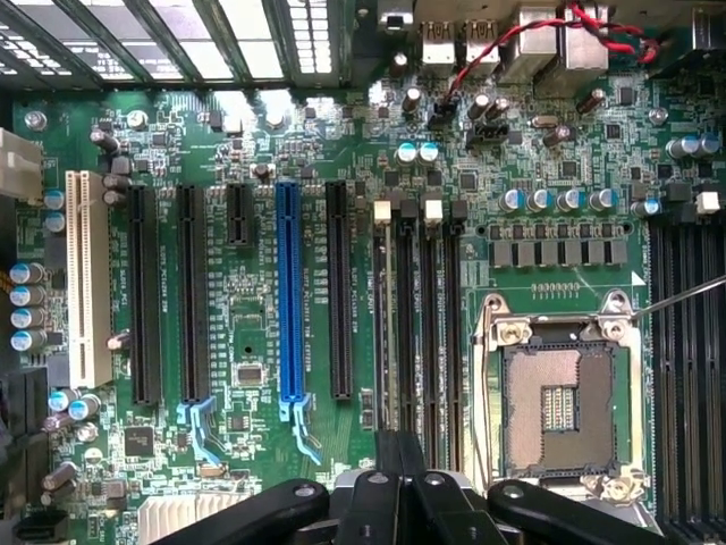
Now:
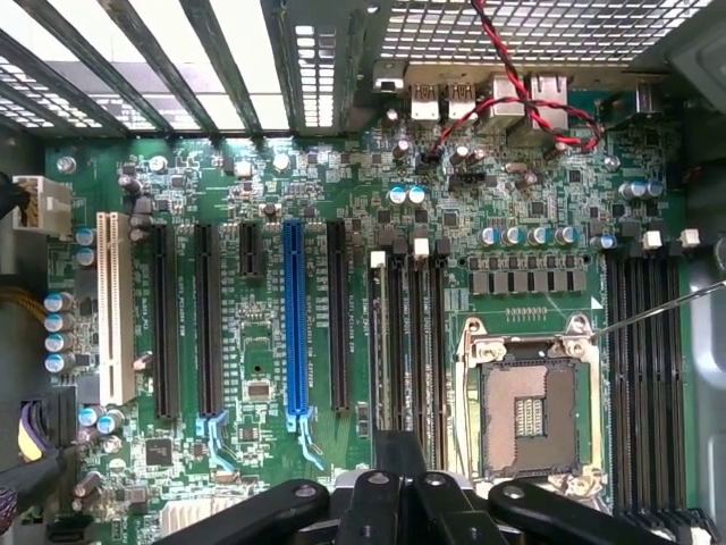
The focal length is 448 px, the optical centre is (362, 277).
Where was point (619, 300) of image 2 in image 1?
[666, 275]
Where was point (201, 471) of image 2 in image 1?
[185, 464]
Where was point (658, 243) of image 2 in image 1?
[715, 206]
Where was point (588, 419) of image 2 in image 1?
[627, 412]
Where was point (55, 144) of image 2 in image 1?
[23, 98]
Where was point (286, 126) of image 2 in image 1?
[279, 74]
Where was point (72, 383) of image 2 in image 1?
[43, 363]
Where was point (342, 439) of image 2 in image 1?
[343, 431]
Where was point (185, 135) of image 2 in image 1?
[168, 87]
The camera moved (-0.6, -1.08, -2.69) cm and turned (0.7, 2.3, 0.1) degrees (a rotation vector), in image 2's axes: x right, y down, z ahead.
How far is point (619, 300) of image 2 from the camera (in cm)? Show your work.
Match in image 1: (666, 275)
Lens distortion: small
With the camera's turn undone = (666, 275) rotated by (-0.7, -2.3, -0.1) degrees = (640, 280)
Shift in x = 640 - 619 = 21 px
Pixels from centre = 640 - 362 = 278 px
Depth = (focal length * move right - pixels from centre * move ahead) / shift = (448 * (-0.6) - 278 * (-2.69)) / 21 = (-268.8 - (-747.82)) / 21 = 479.02 / 21 = 22.8 cm
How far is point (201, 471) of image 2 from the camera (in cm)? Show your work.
Match in image 1: (185, 464)
Lens distortion: small
With the camera's turn undone = (185, 464) rotated by (-0.7, -2.3, -0.1) degrees = (163, 474)
Shift in x = 163 - 201 = -38 px
Pixels from centre = 163 - 362 = -199 px
Depth = (focal length * move right - pixels from centre * move ahead) / shift = (448 * (-0.6) - (-199) * (-2.69)) / (-38) = (-268.8 - 535.31) / (-38) = -804.11 / (-38) = 21.2 cm
